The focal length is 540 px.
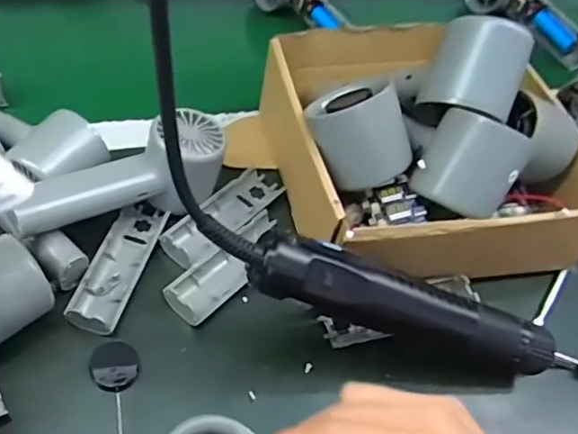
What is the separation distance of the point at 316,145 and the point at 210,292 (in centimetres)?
12.1

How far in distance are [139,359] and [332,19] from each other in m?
0.402

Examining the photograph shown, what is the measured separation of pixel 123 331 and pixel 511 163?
261mm

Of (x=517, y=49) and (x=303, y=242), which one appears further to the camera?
(x=517, y=49)

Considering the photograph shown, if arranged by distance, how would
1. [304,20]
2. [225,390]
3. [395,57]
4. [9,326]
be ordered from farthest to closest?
1. [304,20]
2. [395,57]
3. [225,390]
4. [9,326]

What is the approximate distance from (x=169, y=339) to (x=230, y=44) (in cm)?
54.4

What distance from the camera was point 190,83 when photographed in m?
0.827

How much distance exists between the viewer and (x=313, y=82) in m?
0.470

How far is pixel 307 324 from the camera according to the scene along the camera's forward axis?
360 millimetres

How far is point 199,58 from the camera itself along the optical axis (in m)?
0.803

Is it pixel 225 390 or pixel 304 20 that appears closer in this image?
pixel 225 390

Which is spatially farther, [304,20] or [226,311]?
[304,20]

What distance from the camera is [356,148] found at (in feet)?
1.189

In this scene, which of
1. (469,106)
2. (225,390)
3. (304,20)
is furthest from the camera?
(304,20)

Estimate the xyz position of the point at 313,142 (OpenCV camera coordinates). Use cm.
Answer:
(1.4, -4.8, 36.7)

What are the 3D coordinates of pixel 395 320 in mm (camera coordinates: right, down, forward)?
(59, 60, 320)

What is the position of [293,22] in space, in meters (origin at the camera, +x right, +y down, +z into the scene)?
(0.002, -0.211, 0.616)

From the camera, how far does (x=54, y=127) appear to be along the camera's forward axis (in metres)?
0.362

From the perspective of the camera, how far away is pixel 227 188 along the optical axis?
0.415 m

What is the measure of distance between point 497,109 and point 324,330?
17.6cm

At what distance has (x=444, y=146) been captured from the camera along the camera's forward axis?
35.9 cm

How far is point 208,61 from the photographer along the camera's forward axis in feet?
2.632

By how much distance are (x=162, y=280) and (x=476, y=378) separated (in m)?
0.217
